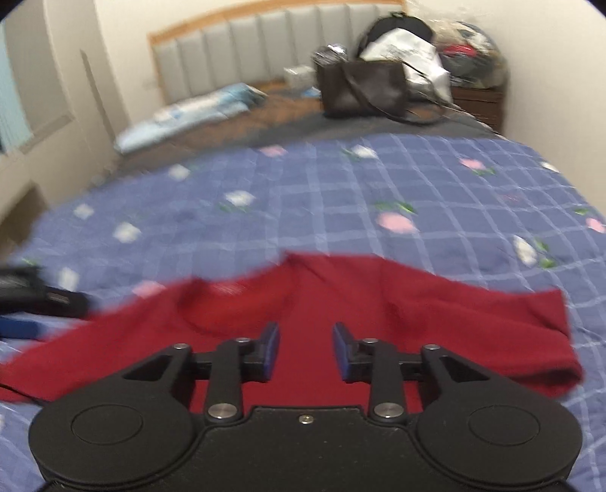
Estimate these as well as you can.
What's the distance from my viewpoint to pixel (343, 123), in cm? About 80cm.
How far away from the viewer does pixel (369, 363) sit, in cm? About 9cm.
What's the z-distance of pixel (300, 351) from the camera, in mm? About 289mm.
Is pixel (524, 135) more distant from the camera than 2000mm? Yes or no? No.
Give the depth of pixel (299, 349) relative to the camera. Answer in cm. About 29cm.
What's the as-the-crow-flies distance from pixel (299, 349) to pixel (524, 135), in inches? About 73in.
